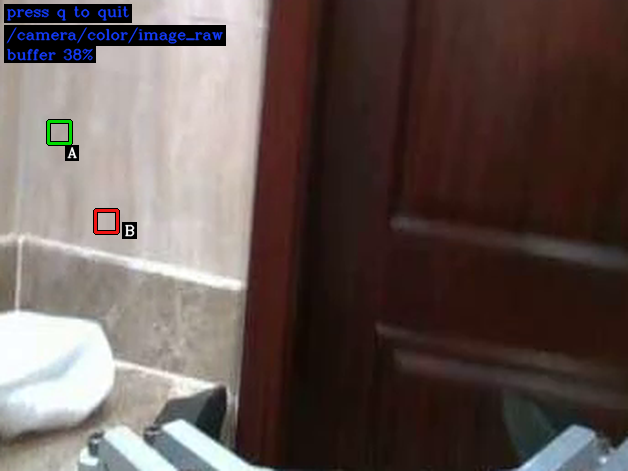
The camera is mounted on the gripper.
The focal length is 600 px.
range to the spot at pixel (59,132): 95.5 cm
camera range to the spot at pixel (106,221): 94.8 cm
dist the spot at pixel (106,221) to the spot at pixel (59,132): 13.2 cm
